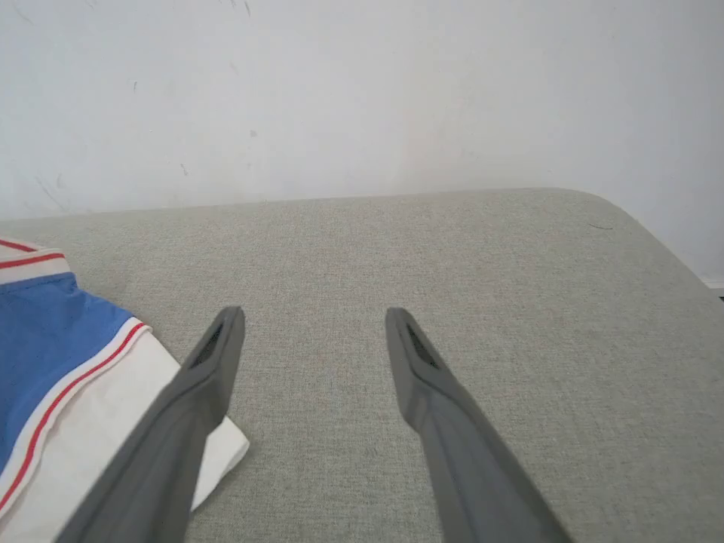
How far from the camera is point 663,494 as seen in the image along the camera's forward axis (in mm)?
197

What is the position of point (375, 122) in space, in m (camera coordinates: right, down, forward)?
(0.017, -0.211, 0.529)

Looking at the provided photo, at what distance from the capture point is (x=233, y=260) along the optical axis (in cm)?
33.8

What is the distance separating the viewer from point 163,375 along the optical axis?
0.234m

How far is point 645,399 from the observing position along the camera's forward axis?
23.7cm

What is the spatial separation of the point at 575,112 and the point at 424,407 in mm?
589

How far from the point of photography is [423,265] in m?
0.334

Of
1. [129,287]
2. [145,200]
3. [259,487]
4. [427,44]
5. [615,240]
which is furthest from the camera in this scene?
[145,200]

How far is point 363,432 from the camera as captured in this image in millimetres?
214

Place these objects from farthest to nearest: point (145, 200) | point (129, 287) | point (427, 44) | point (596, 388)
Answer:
1. point (145, 200)
2. point (427, 44)
3. point (129, 287)
4. point (596, 388)

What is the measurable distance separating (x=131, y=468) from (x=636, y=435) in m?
0.257

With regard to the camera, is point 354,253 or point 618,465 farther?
point 354,253

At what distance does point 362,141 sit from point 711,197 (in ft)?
1.867

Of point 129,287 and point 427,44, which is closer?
point 129,287

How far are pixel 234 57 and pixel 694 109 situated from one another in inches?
24.86

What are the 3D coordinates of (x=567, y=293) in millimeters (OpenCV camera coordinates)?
(160, 18, 310)

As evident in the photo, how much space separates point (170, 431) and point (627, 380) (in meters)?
0.273

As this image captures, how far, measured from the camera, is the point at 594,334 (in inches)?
10.87

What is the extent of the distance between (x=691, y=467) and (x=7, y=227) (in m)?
0.703

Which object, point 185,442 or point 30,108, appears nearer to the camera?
point 185,442

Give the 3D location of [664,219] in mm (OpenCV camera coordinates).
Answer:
(497, -87, 659)

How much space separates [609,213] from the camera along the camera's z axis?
1.401 ft

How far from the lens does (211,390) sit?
0.079 m
